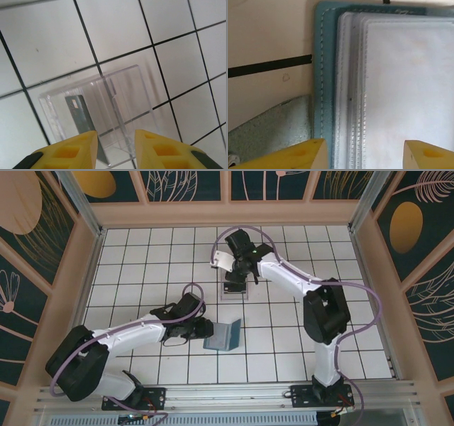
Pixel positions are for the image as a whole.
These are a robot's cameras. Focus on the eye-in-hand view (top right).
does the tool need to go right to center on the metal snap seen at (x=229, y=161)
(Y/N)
N
